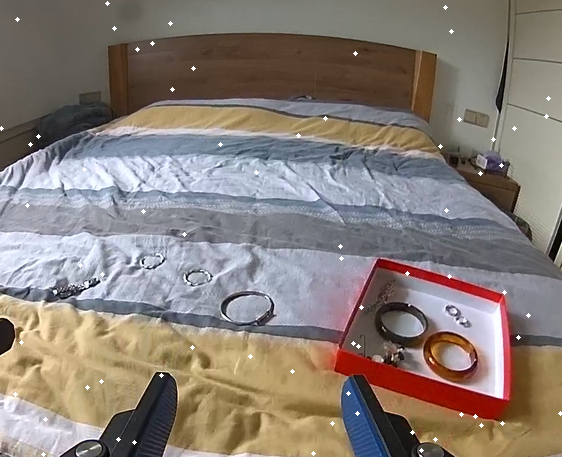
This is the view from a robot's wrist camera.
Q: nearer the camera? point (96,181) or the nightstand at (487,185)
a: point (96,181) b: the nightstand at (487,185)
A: a
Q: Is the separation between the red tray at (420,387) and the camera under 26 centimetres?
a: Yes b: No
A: b
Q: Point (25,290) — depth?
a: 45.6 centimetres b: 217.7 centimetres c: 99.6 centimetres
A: a
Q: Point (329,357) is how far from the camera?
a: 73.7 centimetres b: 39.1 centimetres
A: b
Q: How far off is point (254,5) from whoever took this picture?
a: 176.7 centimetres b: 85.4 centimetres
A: a
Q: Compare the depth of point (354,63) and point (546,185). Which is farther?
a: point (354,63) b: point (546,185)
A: a
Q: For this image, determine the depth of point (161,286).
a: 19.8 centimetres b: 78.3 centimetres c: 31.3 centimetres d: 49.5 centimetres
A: d
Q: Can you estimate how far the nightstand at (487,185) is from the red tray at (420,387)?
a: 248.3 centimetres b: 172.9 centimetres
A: b
